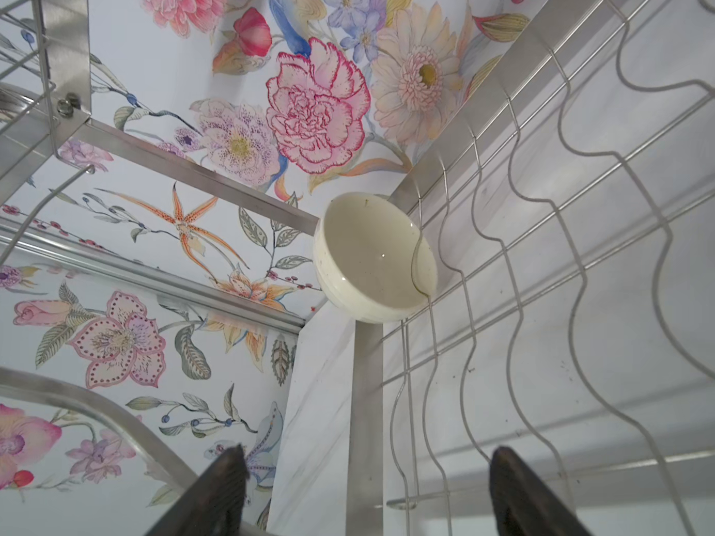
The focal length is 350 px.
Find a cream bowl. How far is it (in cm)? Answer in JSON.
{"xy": [367, 237], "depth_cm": 31.7}
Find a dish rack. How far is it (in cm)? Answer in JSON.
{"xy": [663, 121], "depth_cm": 20.0}
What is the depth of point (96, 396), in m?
0.201
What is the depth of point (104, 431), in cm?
54.8
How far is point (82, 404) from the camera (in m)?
0.195
